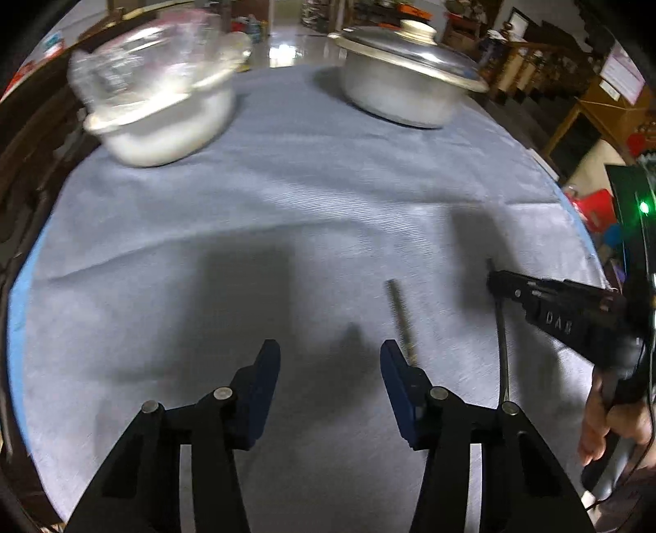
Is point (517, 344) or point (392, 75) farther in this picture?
point (392, 75)

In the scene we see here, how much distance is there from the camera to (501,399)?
0.144 meters

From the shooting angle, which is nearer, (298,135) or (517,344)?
(517,344)

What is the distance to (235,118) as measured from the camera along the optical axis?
247 millimetres

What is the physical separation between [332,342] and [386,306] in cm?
4.5

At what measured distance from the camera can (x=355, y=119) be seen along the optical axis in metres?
0.265

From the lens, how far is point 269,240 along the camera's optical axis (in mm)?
179

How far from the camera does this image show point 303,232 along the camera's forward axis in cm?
18.5

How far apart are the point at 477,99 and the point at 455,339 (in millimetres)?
3237

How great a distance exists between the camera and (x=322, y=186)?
207 mm

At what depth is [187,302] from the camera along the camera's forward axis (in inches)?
6.05

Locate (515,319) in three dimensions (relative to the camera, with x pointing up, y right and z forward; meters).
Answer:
(-0.034, 0.165, 0.175)

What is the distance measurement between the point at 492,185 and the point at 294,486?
1.177ft

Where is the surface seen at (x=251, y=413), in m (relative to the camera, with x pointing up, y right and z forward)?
(-0.041, -0.024, 0.068)

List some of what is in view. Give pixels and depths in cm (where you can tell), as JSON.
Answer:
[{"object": "plastic bag", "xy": [147, 65]}, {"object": "grey cloth", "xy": [286, 229], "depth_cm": 18.5}, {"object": "lidded metal pot", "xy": [405, 90], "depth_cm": 22.5}]

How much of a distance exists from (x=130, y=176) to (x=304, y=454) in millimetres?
308

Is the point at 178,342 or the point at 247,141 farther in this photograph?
the point at 247,141

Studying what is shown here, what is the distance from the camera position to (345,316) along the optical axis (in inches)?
6.39
